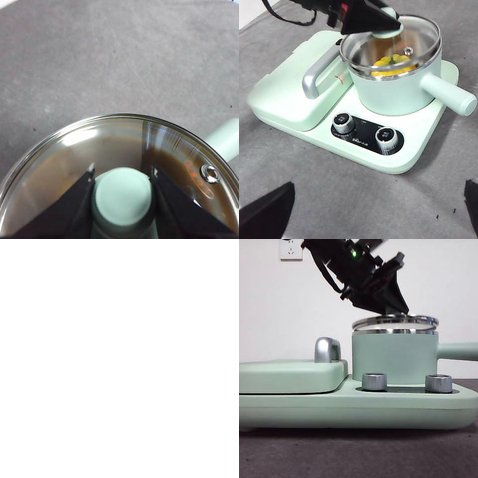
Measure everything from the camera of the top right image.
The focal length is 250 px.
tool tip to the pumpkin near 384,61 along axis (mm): 291
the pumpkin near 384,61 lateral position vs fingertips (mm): right: 9
